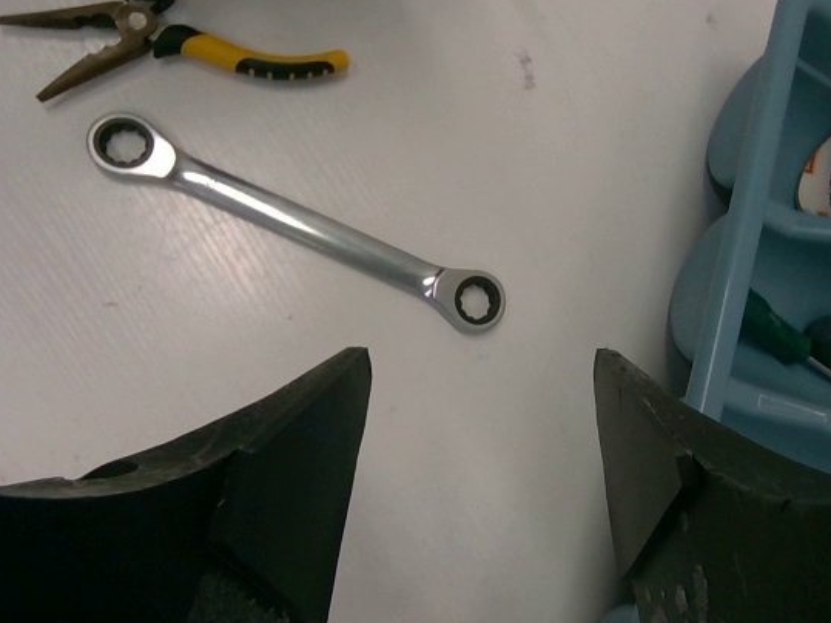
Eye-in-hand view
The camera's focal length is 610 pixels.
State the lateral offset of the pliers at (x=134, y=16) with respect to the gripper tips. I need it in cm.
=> left 18.4 cm
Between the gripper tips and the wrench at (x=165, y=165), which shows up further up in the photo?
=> the wrench at (x=165, y=165)
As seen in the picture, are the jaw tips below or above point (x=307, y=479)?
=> above
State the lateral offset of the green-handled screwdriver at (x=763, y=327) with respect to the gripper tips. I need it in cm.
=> right 18.1 cm
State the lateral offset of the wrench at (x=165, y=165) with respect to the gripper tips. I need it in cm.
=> left 16.7 cm
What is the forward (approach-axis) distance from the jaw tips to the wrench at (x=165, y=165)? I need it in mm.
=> about 162 mm
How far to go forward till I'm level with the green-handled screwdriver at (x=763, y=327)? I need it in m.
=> about 0.159 m
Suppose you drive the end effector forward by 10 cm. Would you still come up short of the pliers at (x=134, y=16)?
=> yes
